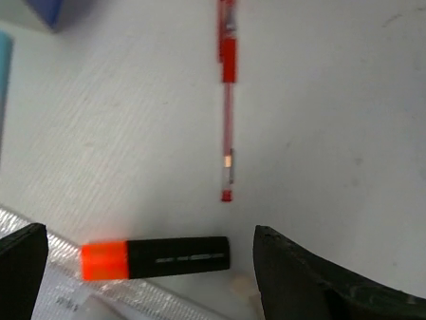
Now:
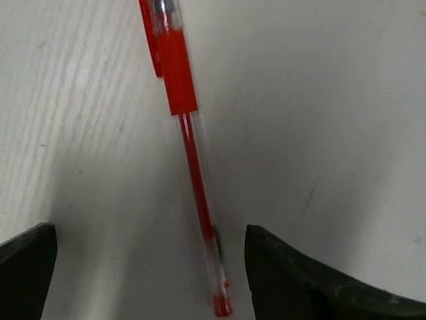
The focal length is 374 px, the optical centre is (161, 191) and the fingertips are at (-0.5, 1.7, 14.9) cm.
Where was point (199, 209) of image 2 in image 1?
[224, 138]
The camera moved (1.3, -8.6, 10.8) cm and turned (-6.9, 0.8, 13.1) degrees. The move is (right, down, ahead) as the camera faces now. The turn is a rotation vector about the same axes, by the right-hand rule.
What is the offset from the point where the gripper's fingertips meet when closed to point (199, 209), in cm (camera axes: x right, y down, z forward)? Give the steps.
Match in image 1: (224, 138)
Lens distortion: small
Corrected for the turn = (224, 138) rotated by (6.9, -0.8, -13.1) degrees = (201, 79)
Shift in y = 79 − 209 = -130 px
Pixels from centre = 79 − 191 = -112 px
Depth = (focal length × move down − pixels from centre × move ahead) ÷ shift = (374 × (-8.6) − (-112) × 10.8) ÷ (-130) = (-3216.4 − (-1209.6)) ÷ (-130) = -2006.8 ÷ (-130) = 15.4 cm
Right of the camera = (x − centre x) × depth ÷ focal length = (199 − 161) × 15.4 ÷ 374 = 1.6 cm
Down from the camera = (y − centre y) × depth ÷ focal length = (209 − 191) × 15.4 ÷ 374 = 0.7 cm
From the fingertips = (right, down, depth) − fingertips = (1.6, 0.7, 15.4) − (-0.5, 1.7, 14.9) = (2.1, -1.0, 0.5) cm
Between the fingers? maybe
